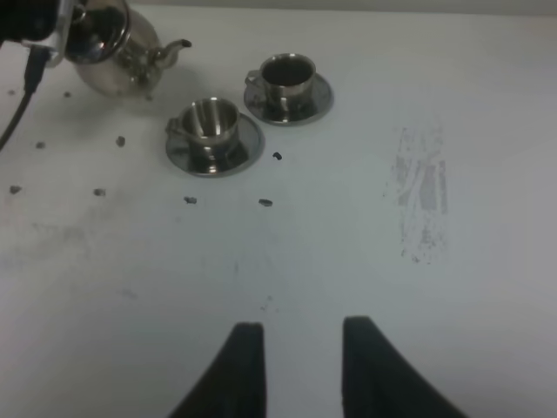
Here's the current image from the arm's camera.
vertical aim offset for the teapot, gripper frame: up by 0.021 m
fingertip advance needed to reach the teapot: 0.371 m
lateral correction for the teapot: left
